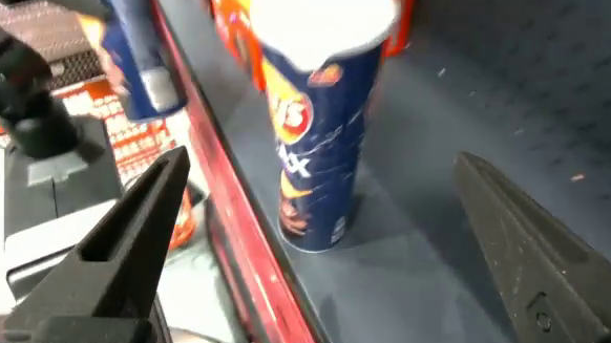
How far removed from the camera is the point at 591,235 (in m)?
0.301

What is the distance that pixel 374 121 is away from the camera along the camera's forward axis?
0.405 meters

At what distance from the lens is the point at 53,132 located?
469mm

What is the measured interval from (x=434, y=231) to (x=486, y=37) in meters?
0.229

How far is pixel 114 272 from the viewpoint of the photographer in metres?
0.072

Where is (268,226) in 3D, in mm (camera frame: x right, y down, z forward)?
(-35, 52, 326)

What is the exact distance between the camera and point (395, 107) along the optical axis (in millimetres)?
420

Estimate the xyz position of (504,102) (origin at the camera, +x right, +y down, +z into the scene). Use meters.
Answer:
(0.220, -0.077, 0.384)

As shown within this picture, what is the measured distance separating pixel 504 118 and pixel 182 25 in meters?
0.486

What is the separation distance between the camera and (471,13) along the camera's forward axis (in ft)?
1.264

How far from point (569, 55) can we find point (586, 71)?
0.068 ft

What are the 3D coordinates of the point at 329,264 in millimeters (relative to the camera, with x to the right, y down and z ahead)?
(20, 81, 299)

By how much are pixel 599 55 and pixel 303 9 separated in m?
0.283

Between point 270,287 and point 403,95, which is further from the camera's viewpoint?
point 403,95

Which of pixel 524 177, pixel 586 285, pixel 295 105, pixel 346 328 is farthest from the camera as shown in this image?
pixel 524 177

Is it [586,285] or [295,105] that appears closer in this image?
[586,285]

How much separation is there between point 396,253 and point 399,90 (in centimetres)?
22.8

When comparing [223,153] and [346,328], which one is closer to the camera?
[346,328]

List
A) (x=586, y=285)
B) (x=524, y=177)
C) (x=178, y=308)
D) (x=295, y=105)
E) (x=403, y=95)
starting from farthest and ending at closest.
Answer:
(x=178, y=308)
(x=403, y=95)
(x=524, y=177)
(x=295, y=105)
(x=586, y=285)

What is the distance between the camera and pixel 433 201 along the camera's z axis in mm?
328

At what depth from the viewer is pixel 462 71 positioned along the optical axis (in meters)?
0.422

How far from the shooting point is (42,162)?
486 millimetres

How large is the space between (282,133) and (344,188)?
68 mm
